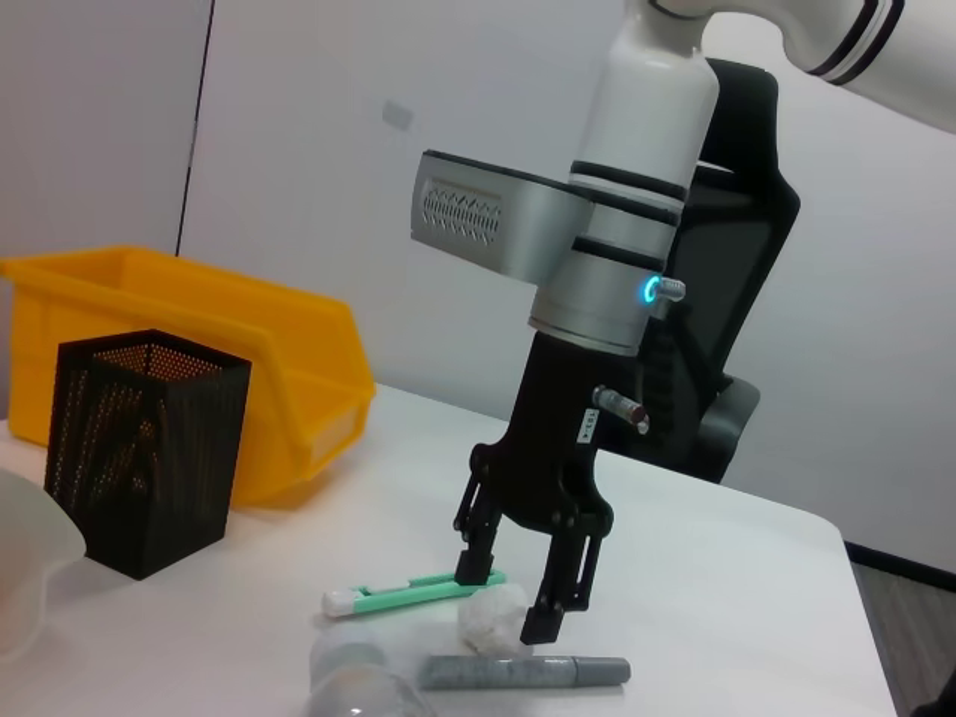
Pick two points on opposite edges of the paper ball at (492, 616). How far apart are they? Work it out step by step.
True size ≈ 3.6 cm
Opposite edges: (492, 586), (492, 655)
Size in the image = 655 - 586 = 69 px
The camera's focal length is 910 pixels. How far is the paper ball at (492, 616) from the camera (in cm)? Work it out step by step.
Distance from the camera = focal length · true size / size in the image = 910 · 3.6 / 69 = 47.5 cm
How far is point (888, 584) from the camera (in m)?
2.550
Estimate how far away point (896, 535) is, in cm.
248.2
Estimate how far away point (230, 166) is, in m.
0.893
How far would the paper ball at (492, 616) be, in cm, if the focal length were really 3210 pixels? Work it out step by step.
Distance from the camera = focal length · true size / size in the image = 3210 · 3.6 / 69 = 167.5 cm
